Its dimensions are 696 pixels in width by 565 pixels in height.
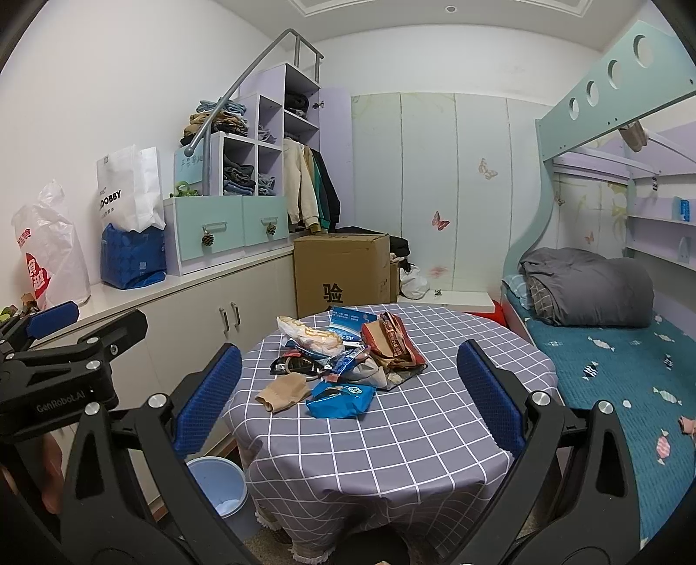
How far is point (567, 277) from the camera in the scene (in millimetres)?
1055

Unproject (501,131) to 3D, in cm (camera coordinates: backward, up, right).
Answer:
(-148.6, 95.9, 107.2)

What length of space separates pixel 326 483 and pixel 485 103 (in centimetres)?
213.3

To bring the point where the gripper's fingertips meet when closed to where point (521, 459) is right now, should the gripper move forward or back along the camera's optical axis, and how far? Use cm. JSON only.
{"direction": "back", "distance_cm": 8.7}

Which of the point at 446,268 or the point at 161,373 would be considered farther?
the point at 446,268

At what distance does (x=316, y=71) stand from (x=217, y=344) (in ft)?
6.651

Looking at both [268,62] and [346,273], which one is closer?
[346,273]

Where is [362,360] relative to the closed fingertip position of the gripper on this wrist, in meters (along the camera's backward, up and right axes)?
(-0.261, -0.104, 0.019)

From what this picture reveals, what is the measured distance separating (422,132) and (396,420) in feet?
6.075

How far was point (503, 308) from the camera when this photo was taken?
161.5 centimetres

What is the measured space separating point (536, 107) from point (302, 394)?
7.209 ft

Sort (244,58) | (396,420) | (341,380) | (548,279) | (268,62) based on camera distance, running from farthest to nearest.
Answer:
(268,62)
(244,58)
(548,279)
(341,380)
(396,420)

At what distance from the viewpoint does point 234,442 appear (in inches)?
36.99

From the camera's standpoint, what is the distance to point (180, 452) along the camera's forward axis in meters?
0.049

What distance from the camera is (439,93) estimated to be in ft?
5.141

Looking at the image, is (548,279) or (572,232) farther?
(572,232)

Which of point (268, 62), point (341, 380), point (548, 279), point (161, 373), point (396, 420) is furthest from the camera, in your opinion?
point (268, 62)

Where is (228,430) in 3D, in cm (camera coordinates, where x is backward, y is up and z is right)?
(-92.3, -71.1, -52.3)

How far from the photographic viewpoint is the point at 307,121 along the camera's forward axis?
5.454ft

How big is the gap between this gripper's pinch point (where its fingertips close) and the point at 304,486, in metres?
0.233

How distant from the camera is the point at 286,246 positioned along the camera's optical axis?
4.814ft

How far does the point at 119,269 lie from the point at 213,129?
0.719m

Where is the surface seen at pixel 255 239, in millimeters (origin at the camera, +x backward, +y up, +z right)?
(-1250, 138, -456)

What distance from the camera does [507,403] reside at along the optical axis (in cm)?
6.6

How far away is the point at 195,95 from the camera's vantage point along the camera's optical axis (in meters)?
1.084

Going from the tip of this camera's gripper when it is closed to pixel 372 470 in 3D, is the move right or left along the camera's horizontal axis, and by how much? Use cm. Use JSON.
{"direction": "right", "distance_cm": 2.4}

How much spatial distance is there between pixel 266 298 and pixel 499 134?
1815 millimetres
